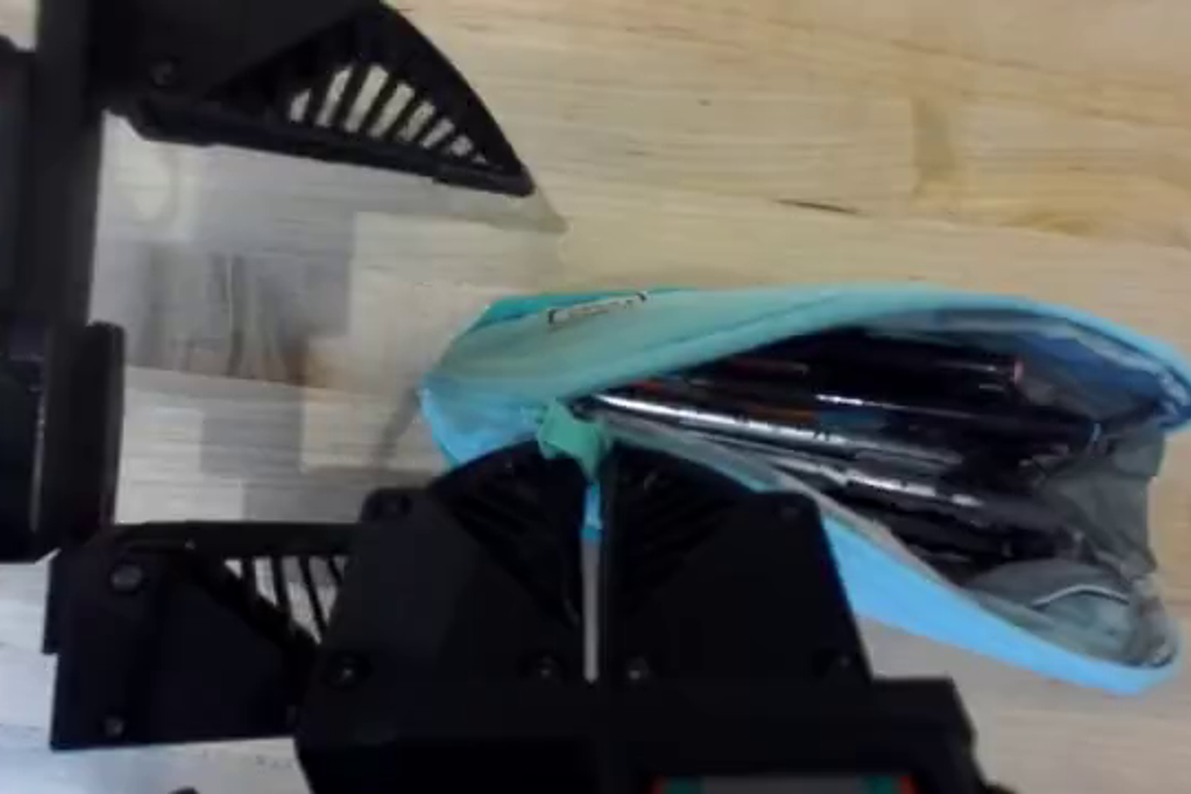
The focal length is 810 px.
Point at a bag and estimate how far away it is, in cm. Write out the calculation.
Pixel: (1061, 614)
Edges: (488, 313), (1145, 518)
Apparent span = √((1145 - 488)² + (518 - 313)²) = 688 px
Real span ≈ 22.0 cm
Depth = focal length · real span / apparent span = 810 · 22.0 / 688 = 25.9 cm
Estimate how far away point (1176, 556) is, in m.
0.301
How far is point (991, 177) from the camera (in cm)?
30.4
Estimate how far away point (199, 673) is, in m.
0.167
